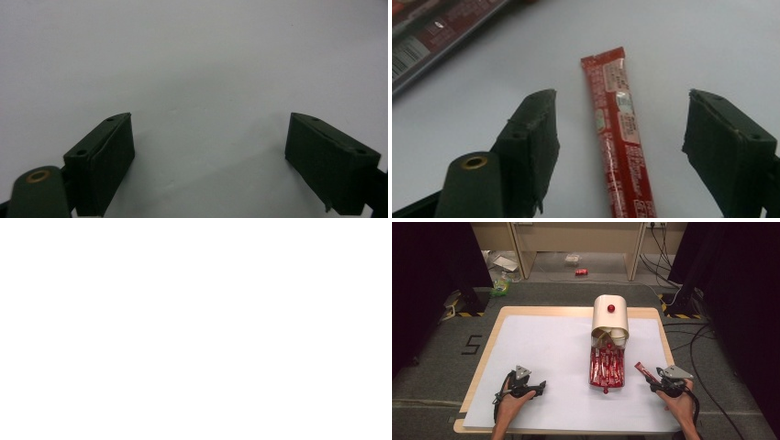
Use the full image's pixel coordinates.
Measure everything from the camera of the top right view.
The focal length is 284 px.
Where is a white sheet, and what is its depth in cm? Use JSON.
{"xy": [725, 14], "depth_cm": 23.2}
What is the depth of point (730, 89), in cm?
18.1
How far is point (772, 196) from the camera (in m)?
0.068
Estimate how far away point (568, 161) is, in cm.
13.7
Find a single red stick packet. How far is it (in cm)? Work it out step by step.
Position in the image: (620, 150)
Opposite edges: (602, 154), (640, 146)
Apparent span = √((640 - 602)² + (154 - 146)²) = 39 px
True span ≈ 1.9 cm
Depth = focal length · true span / apparent span = 284 · 1.9 / 39 = 13.8 cm
